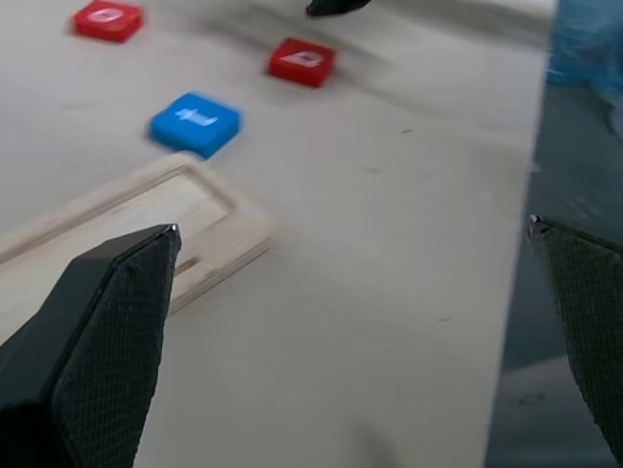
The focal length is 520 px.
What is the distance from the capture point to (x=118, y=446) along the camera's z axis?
0.072 metres

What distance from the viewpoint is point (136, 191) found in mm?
195

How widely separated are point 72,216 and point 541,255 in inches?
5.96

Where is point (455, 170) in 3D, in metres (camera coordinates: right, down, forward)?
(0.064, -0.029, 0.231)

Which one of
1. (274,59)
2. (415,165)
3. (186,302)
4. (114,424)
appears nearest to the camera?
(114,424)

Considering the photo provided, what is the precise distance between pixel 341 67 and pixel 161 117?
11.0cm

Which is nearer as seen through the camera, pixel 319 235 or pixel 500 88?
pixel 319 235

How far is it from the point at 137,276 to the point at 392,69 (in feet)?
0.789

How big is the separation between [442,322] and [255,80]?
6.28 inches

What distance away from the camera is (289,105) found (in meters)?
0.253

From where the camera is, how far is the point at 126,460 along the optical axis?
0.244 ft

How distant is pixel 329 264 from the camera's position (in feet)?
0.610

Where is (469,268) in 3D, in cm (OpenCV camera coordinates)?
(5.8, 1.3, 19.2)

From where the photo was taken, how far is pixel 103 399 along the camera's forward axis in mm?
68

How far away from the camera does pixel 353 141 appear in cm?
23.8

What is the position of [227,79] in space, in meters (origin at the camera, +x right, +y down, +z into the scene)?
(-0.043, -0.080, 0.263)

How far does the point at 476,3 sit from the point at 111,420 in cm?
39.1

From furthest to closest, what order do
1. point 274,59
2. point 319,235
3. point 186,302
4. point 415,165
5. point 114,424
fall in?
point 274,59, point 415,165, point 319,235, point 186,302, point 114,424

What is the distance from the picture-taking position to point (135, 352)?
0.079 metres

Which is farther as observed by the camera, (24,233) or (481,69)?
(481,69)

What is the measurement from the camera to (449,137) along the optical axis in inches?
9.76

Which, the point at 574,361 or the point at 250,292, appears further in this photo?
the point at 250,292

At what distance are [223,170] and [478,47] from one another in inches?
7.86
